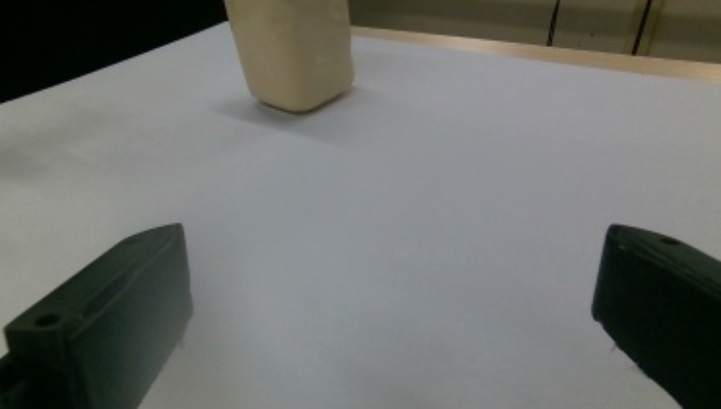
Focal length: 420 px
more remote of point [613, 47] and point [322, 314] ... point [613, 47]
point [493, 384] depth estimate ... 6.5 inches
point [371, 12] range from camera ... 65.3 inches
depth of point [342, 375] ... 6.9 inches
